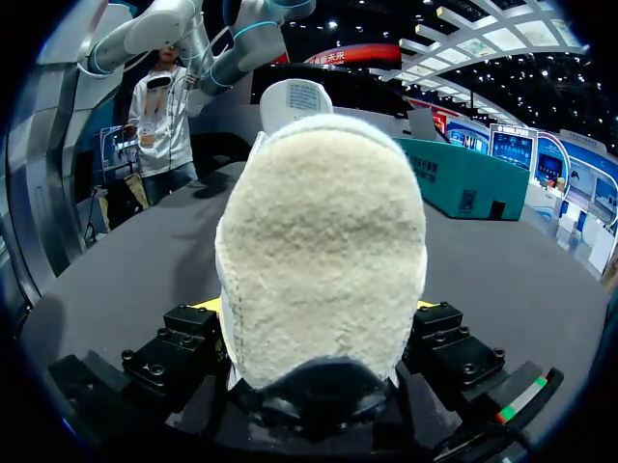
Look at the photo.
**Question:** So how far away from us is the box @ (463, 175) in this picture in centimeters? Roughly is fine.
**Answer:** 30

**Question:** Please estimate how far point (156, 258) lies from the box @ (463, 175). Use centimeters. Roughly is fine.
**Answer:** 49

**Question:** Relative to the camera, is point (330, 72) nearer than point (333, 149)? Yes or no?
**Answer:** no

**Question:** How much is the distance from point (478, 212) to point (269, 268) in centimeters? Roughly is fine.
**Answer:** 45

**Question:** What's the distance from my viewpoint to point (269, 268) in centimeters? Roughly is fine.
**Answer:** 5

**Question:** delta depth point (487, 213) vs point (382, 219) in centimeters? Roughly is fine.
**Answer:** 28

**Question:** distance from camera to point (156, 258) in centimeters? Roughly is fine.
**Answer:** 18

